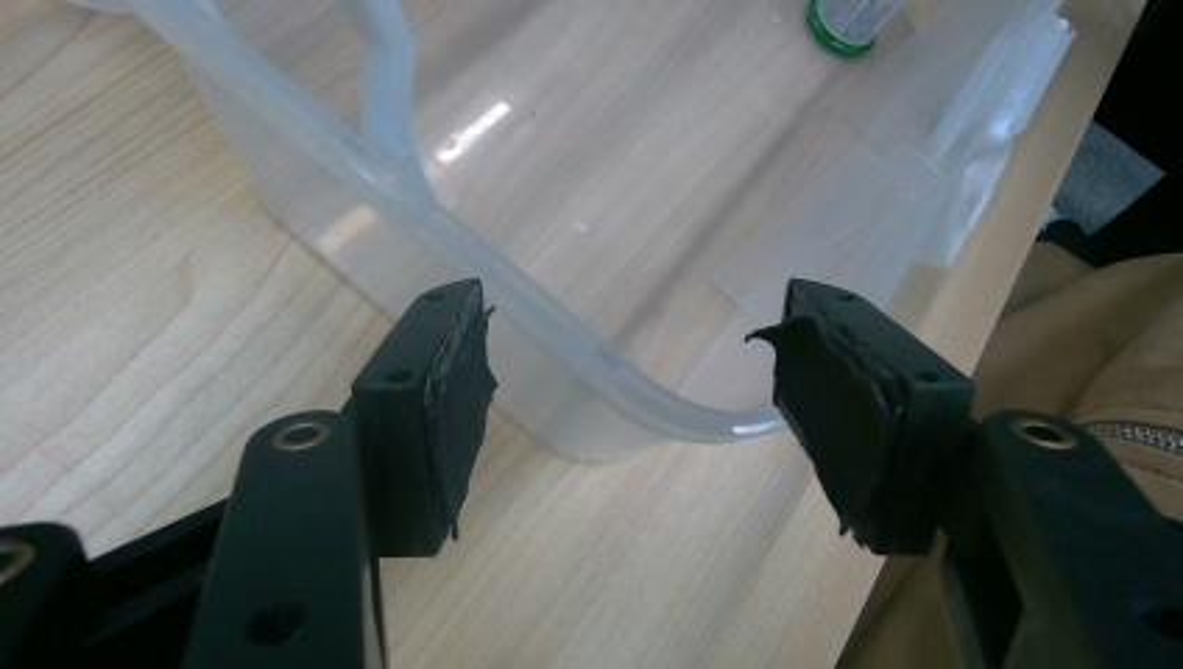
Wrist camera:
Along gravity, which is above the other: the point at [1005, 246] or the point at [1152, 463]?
the point at [1152, 463]

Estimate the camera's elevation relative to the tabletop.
20.7 cm

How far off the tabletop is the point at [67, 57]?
0.0 cm

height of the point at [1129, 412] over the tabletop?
4.3 cm

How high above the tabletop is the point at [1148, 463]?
4.9 cm

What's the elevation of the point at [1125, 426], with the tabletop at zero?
4.3 cm

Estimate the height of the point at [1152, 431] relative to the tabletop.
5.0 cm

